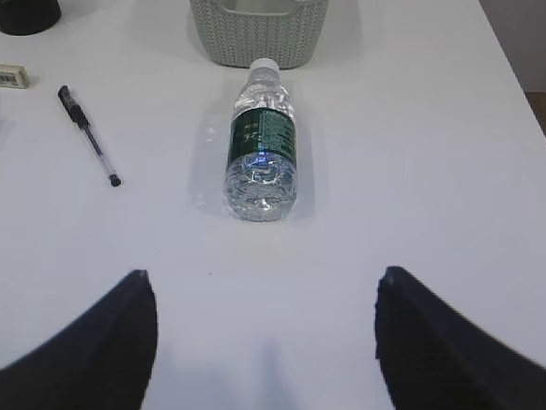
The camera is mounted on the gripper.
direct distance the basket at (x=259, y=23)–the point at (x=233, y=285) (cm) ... 27
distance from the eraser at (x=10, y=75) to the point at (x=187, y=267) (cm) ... 30
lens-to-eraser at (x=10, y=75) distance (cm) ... 48
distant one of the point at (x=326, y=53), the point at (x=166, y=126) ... point at (x=326, y=53)
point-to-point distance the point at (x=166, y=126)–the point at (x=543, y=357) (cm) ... 38
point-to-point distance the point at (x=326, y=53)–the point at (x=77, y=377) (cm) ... 52
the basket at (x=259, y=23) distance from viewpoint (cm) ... 46
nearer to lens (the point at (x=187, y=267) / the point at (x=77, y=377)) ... point at (x=77, y=377)
